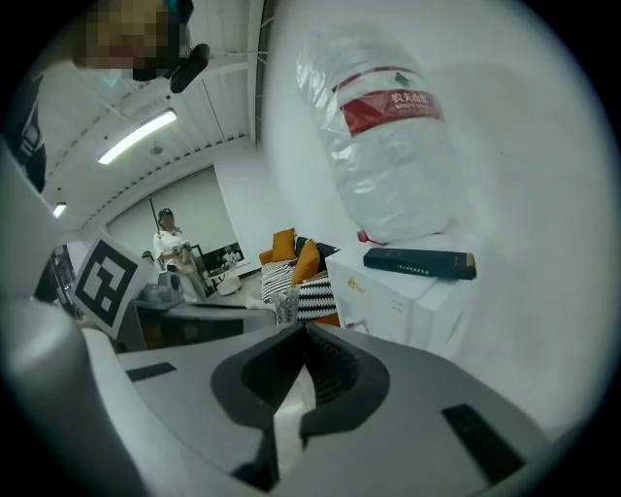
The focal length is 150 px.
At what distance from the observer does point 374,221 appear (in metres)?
0.24

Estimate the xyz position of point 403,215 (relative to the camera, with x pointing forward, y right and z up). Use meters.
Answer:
(0.207, 0.148, 0.056)

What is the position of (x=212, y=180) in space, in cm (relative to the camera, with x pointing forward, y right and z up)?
(248.2, -194.9, 141.2)

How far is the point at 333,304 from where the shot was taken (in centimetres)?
80.0

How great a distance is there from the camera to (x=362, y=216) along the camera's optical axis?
262 millimetres

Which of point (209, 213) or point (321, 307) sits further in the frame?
point (209, 213)

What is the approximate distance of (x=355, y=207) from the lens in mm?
265

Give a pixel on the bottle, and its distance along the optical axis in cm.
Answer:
(388,135), 16.0 cm

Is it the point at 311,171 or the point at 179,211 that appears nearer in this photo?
the point at 311,171

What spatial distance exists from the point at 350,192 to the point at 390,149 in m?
0.10

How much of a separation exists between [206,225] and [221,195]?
0.69 metres

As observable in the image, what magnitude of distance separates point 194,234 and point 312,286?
3016 mm

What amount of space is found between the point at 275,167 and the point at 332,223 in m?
1.61

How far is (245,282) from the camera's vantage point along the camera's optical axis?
8.709ft

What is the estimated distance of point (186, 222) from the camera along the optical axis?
2.49 m

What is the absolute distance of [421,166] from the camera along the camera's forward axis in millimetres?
167

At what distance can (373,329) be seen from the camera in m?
0.27

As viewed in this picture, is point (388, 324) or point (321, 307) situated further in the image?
point (321, 307)
